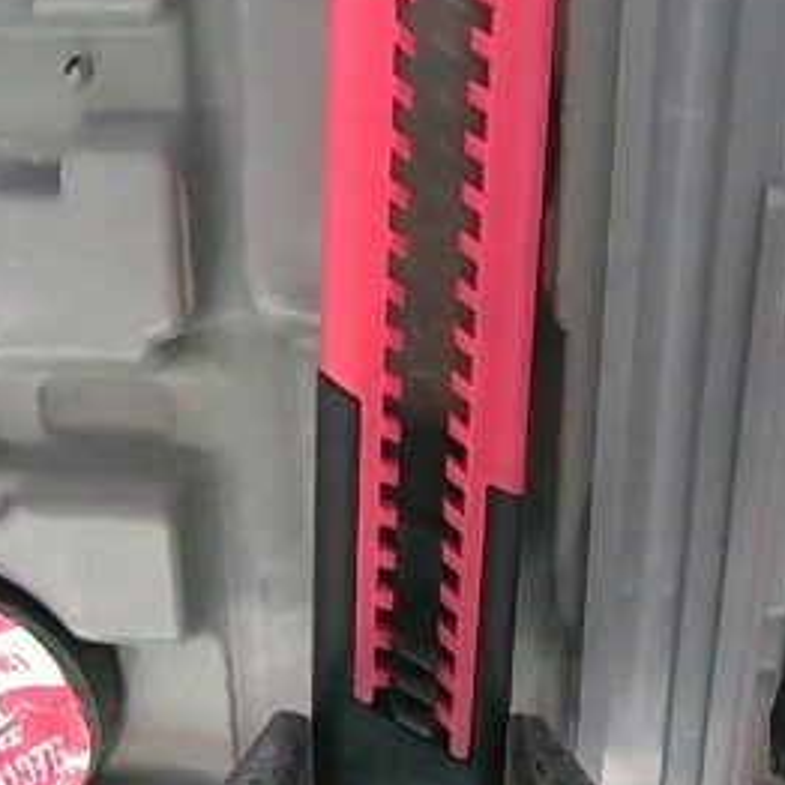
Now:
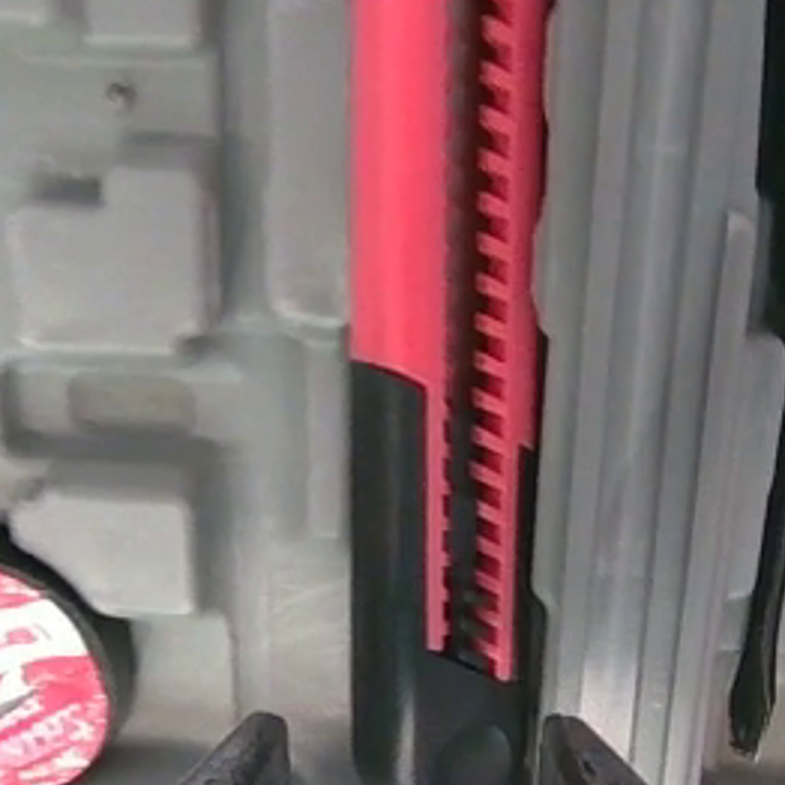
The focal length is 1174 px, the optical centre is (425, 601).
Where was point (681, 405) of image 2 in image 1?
[715, 405]
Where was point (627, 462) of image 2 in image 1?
[654, 469]
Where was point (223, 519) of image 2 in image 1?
[210, 535]
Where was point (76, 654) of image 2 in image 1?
[55, 683]
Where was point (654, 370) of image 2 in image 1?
[684, 365]
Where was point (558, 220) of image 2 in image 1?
[574, 198]
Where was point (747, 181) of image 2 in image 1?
out of view
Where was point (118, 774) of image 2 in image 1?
out of view
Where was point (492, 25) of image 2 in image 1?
out of view
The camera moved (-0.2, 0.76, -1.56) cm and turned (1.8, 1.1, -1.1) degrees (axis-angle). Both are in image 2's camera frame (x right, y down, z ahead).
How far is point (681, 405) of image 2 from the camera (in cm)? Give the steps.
Same point in image 1: (715, 405)
Lens distortion: small
Without the rotation = (715, 405) rotated by (-1.8, -1.1, 1.1) degrees = (693, 449)
Disparity in y = 449 − 405 = 44 px
Pixels from centre = 449 − 601 = -152 px
Depth = (focal length × move down − pixels from centre × move ahead) / disparity = (1174 × 0.76 − (-152) × (-1.56)) / 44 = (892.24 − 237.12) / 44 = 655.12 / 44 = 14.9 cm
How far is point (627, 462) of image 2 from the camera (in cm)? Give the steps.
Same point in image 1: (654, 469)
Lens distortion: small
Without the rotation = (654, 469) rotated by (-1.8, -1.1, 1.1) degrees = (632, 511)
Disparity in y = 511 − 462 = 49 px
Pixels from centre = 511 − 601 = -90 px
Depth = (focal length × move down − pixels from centre × move ahead) / disparity = (1174 × 0.76 − (-90) × (-1.56)) / 49 = (892.24 − 140.4) / 49 = 751.84 / 49 = 15.3 cm
